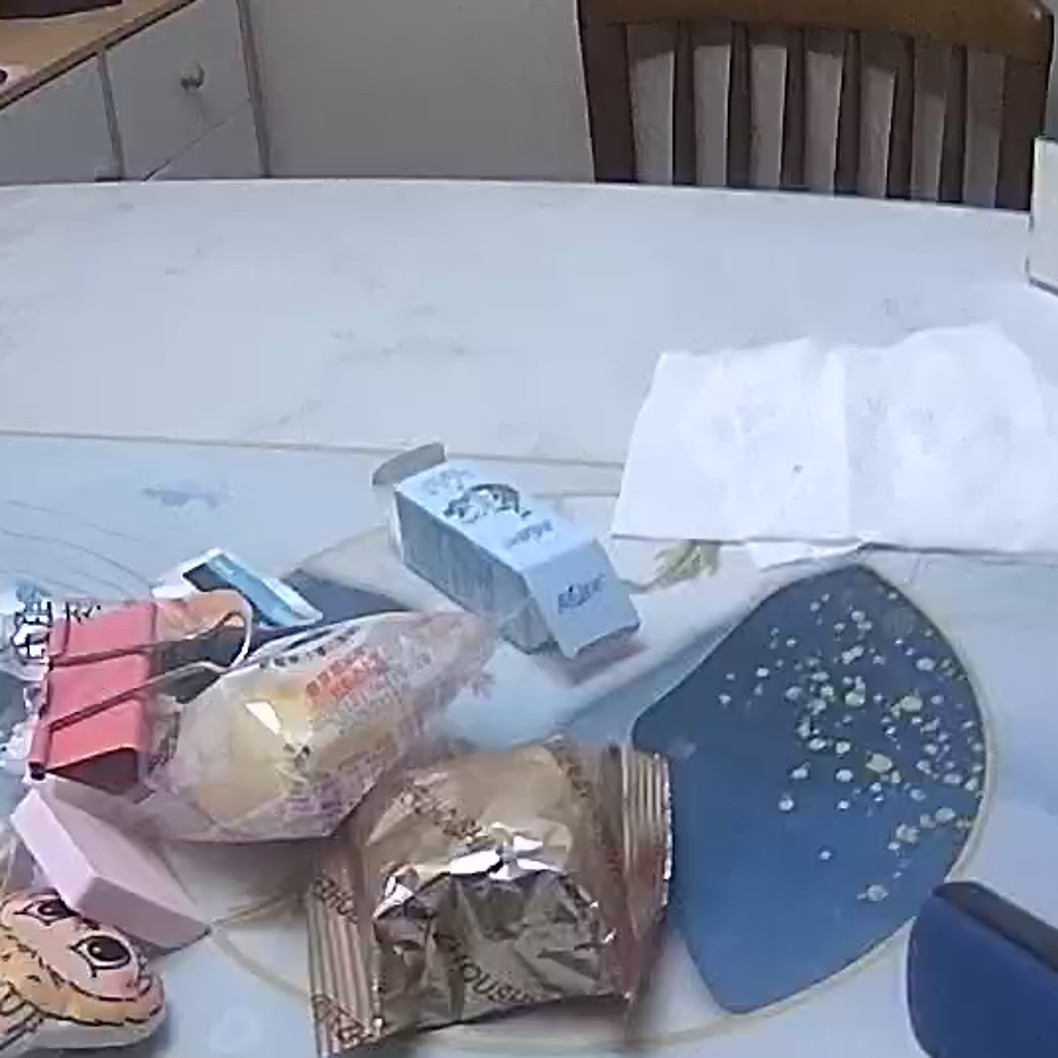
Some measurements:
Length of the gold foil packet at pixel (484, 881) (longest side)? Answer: 9.0 centimeters
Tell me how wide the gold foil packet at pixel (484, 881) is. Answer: 6.2 centimeters
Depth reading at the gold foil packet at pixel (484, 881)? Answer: 31.9 centimeters
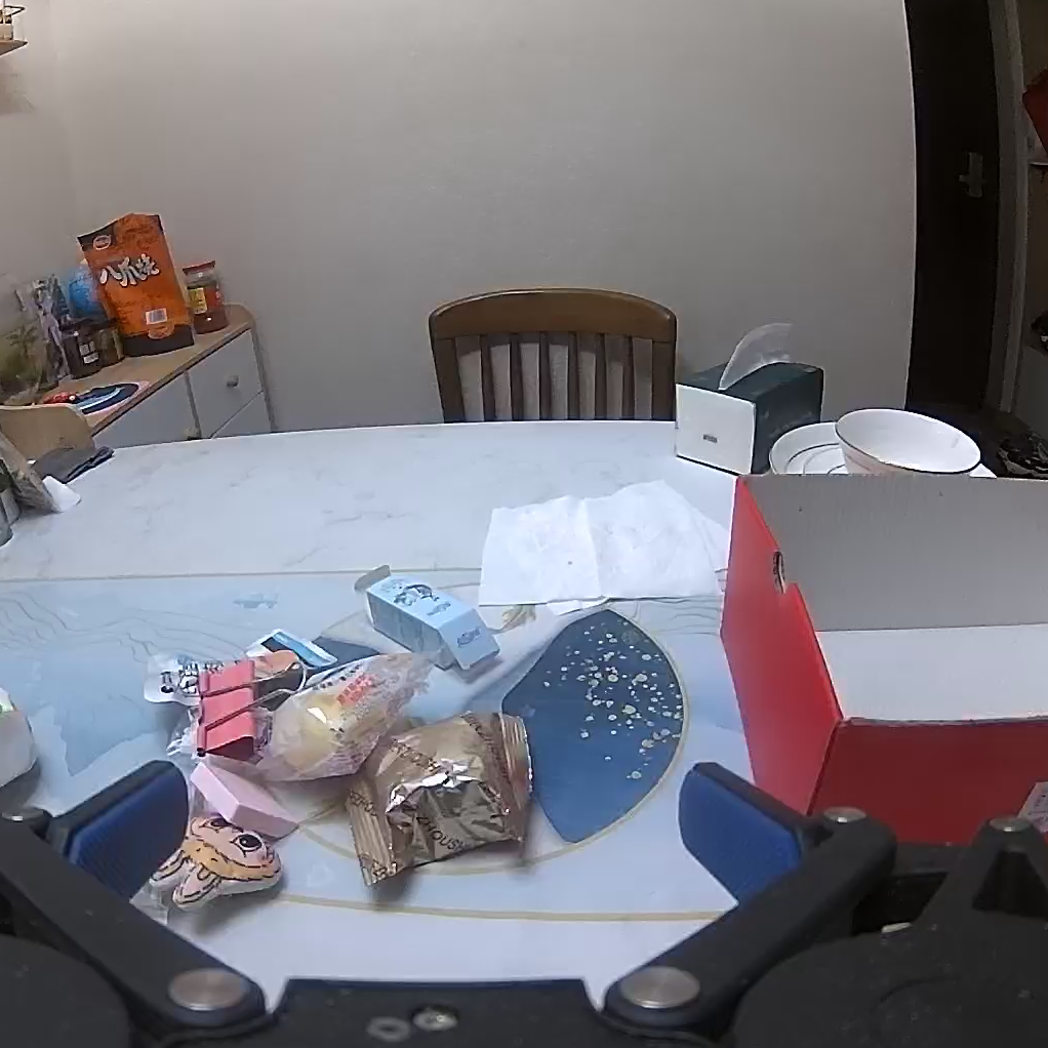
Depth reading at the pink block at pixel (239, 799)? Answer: 34.4 centimeters
